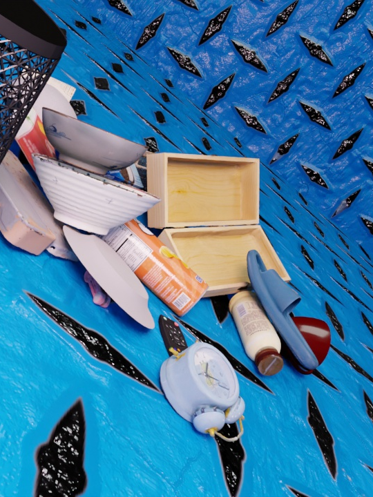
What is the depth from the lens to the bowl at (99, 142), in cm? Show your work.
Edges: (41, 116), (142, 156)
Physical span parallel to the image plane ≈ 14.2 cm
Span in the image = √((142 − 41)² + (156 − 116)²) = 109 px
Focal length ≈ 630 px
Depth = focal length × physical span ÷ span in the image = 630 × 14.2 ÷ 109 = 82.1 cm
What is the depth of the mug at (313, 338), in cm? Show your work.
Edges: (305, 316), (305, 374)
Physical span parallel to the image plane ≈ 9.9 cm
Span in the image = 374 − 316 = 58 px
Depth = focal length × physical span ÷ span in the image = 630 × 9.9 ÷ 58 = 107.5 cm
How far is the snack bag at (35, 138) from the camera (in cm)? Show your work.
Edges: (30, 111), (53, 158)
Physical span parallel to the image plane ≈ 7.7 cm
Span in the image = √((53 − 30)² + (158 − 111)²) = 52 px
Depth = focal length × physical span ÷ span in the image = 630 × 7.7 ÷ 52 = 93.3 cm
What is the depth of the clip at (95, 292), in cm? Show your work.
Edges: (83, 275), (108, 305)
Physical span parallel to the image plane ≈ 4.9 cm
Span in the image = √((108 − 83)² + (305 − 275)²) = 39 px
Depth = focal length × physical span ÷ span in the image = 630 × 4.9 ÷ 39 = 79.2 cm
